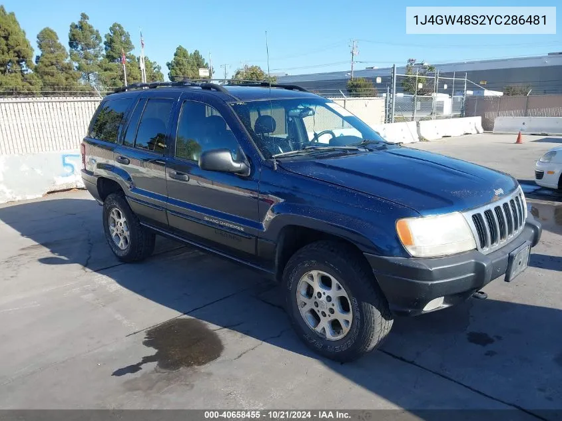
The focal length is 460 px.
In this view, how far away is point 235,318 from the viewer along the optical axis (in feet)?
13.5

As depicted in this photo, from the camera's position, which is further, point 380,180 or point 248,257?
point 248,257

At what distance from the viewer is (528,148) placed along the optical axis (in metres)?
16.2

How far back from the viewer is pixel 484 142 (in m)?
18.9

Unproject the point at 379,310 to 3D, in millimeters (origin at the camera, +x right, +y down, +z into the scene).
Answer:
(667, 673, 3081)

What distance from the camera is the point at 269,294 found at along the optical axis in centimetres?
458

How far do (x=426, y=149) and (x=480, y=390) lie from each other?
14772 mm

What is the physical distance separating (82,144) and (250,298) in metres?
3.30

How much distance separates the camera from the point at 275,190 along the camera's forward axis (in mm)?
3463

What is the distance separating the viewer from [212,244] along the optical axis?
4.23m

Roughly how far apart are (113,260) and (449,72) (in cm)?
6027

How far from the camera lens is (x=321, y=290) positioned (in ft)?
10.9

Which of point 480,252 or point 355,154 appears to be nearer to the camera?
point 480,252

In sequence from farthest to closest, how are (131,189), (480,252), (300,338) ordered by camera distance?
(131,189) → (300,338) → (480,252)

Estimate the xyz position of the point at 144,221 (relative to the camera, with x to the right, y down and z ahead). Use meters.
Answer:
(-1.53, 0.13, 5.12)

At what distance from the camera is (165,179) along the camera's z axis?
4530mm

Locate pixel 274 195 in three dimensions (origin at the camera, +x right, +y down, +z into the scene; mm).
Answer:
(-53, -111, 3473)

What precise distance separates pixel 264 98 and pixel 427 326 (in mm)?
2475

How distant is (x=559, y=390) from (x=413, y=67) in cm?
5050

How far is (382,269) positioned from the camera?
2.91m

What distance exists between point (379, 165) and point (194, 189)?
5.59 feet

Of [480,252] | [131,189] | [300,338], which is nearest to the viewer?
[480,252]
